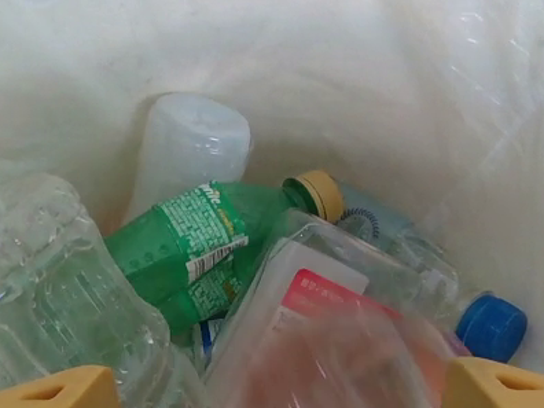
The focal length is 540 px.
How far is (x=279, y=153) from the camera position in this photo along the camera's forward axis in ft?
1.039

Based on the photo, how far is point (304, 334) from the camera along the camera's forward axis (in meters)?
0.206

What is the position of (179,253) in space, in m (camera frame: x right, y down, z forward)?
(-0.039, 0.021, 0.227)

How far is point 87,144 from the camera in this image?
241 millimetres

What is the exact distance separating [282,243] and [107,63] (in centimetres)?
10.8

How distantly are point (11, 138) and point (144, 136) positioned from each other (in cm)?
8.0

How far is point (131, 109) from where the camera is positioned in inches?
10.09

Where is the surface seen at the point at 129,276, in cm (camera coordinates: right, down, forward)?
(-6.0, 3.1, 22.7)

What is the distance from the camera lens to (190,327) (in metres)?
0.254

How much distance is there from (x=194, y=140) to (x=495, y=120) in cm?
13.6

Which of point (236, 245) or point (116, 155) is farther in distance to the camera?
point (116, 155)

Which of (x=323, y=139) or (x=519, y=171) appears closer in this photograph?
(x=519, y=171)

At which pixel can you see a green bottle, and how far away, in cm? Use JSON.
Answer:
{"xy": [188, 247], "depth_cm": 22.8}

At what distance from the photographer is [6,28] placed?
177mm

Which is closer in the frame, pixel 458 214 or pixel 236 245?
pixel 236 245

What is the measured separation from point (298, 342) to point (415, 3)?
0.149 metres

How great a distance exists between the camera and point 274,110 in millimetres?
296

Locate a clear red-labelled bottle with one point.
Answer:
(319,385)

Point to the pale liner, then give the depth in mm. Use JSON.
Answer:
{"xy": [456, 69], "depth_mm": 231}

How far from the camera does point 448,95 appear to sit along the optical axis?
0.792ft
